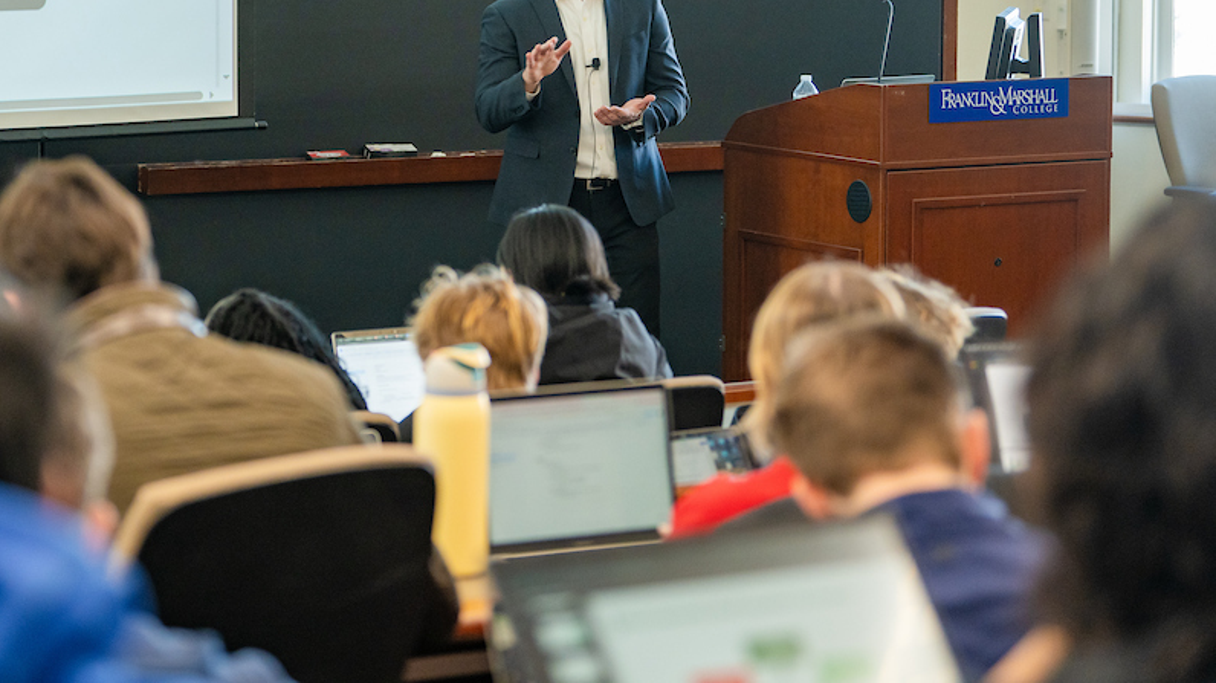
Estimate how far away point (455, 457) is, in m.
5.442
